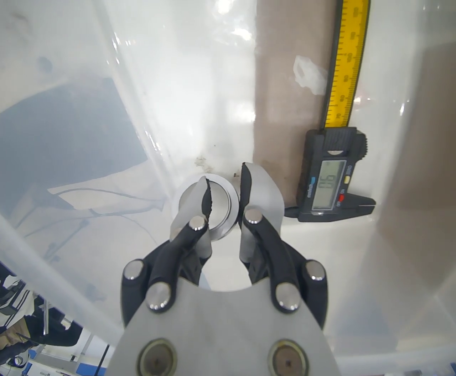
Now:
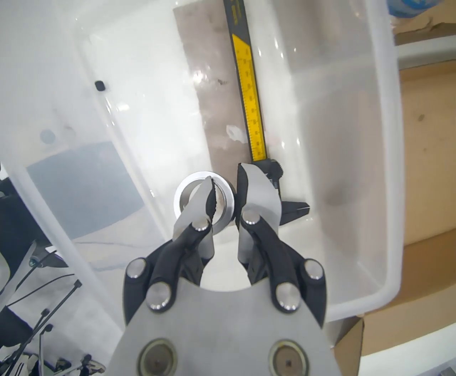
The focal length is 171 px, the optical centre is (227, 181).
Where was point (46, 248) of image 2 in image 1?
[48, 191]
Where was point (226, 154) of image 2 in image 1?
[283, 110]
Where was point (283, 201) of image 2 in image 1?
[347, 193]
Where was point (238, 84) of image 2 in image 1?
out of view
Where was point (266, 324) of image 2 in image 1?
on the gripper
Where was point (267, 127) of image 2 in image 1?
[362, 73]
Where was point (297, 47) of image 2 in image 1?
out of view
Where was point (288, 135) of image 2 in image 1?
[390, 93]
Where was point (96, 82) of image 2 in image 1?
out of view
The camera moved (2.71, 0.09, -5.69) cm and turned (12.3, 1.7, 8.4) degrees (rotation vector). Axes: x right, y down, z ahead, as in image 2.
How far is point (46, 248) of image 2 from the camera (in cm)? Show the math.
Same point in image 1: (48, 191)
Lens distortion: too large to triangulate
Depth: about 63.0 cm
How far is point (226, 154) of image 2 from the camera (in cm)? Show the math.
Same point in image 1: (283, 110)
Lens distortion: small
With the camera's turn undone = (283, 110) rotated by (-12.3, -1.7, -8.4) degrees = (266, 144)
Shift in x = 266 - 226 = 40 px
Pixels from centre = 266 - 227 = 39 px
Depth = (focal length * move right - pixels from centre * move ahead) / shift = (171 * 2.71 - 39 * (-5.69)) / 40 = (463.41 - (-221.91)) / 40 = 685.32 / 40 = 17.1 cm
